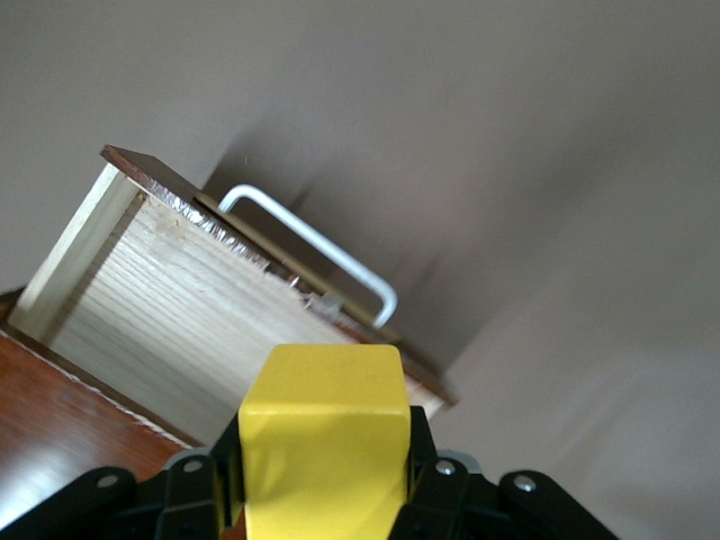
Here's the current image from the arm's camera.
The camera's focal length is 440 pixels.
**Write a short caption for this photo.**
Gripper with yellow block near open drawer

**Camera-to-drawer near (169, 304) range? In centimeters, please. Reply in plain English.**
From the viewpoint of this photo, the drawer near (169, 304) is 39.6cm away.

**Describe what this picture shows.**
A yellow block sits between black gripper parts in front of an open wooden drawer with a pale handle, against a plain grey background.

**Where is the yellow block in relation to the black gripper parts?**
The yellow block is between the black gripper parts.

